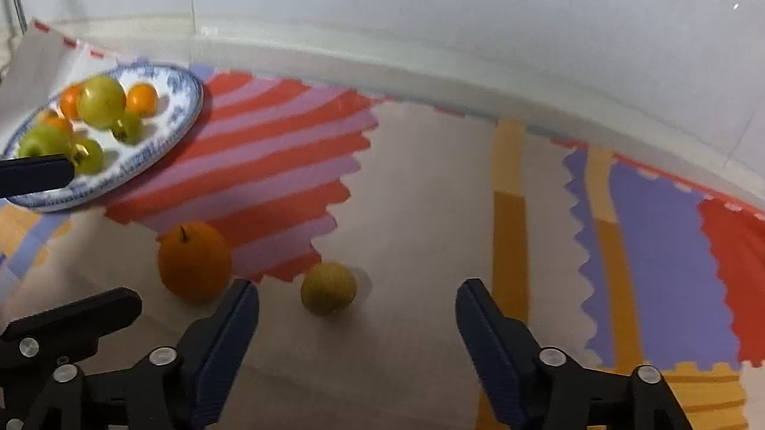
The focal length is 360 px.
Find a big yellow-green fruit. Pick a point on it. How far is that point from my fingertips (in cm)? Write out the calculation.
Where the fingertips would meet: at (360, 286), depth ≈ 12.9 cm
Big yellow-green fruit: at (327, 289), depth ≈ 16.3 cm
Forward = object depth - fingertip depth = 16.3 - 12.9 = 3.4 cm
Right of the fingertips ≈ -1.5 cm
Down from the fingertips ≈ 1.1 cm
Distance = sqrt(forward^2 + right^2 + down^2) = sqrt(3.4^2 + (-1.5)^2 + 1.1^2) = 3.9 cm
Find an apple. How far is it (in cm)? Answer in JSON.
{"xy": [101, 103], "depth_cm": 24.7}
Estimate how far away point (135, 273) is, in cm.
17.9
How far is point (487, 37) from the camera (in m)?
0.262
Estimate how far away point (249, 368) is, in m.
0.151
